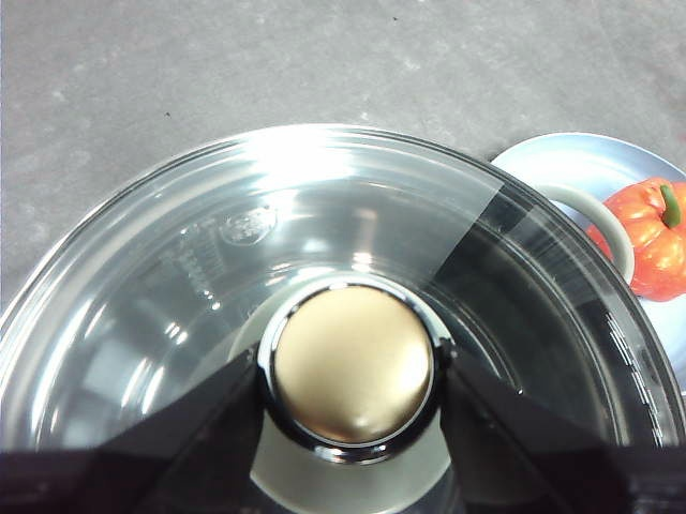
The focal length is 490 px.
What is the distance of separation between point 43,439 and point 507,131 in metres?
0.386

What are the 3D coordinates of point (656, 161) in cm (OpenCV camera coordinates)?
(24.0, -7.6, 38.5)

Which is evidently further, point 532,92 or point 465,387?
point 532,92

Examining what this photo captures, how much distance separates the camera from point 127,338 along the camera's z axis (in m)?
0.206

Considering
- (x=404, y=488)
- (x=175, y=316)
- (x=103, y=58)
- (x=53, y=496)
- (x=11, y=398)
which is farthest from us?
(x=103, y=58)

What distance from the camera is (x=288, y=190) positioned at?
217 millimetres

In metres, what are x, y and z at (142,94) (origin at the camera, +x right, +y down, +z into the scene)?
(-0.172, -0.135, 0.403)

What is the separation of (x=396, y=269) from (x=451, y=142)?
0.694 feet

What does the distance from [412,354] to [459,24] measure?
45.4 centimetres

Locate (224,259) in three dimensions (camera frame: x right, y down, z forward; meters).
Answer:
(-0.058, 0.001, 0.224)

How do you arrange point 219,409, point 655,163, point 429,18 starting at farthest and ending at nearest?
point 429,18
point 655,163
point 219,409

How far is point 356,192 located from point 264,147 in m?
0.045

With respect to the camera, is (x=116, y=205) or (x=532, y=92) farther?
(x=532, y=92)

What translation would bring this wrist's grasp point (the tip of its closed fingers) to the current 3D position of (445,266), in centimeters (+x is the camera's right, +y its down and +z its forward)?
(4.4, -2.3, 9.4)

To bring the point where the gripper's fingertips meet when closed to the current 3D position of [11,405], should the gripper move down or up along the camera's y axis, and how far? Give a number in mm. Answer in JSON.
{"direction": "down", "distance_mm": 24}

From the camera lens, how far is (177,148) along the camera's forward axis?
1.252ft

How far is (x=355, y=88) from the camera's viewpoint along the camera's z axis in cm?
42.6

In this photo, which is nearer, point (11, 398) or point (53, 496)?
point (53, 496)

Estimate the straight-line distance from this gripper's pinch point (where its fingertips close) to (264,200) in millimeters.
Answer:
107

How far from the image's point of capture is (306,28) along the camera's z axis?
45.6 cm

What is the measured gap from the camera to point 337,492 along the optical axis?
0.373ft

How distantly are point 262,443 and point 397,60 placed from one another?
15.90 inches

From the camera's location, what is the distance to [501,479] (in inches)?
3.38

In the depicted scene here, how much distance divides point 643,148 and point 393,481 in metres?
0.415

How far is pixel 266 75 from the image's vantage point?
424 mm

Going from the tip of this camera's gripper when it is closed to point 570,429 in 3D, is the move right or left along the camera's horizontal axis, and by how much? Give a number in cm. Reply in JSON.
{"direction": "right", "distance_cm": 3.8}

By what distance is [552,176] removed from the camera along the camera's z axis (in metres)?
0.386
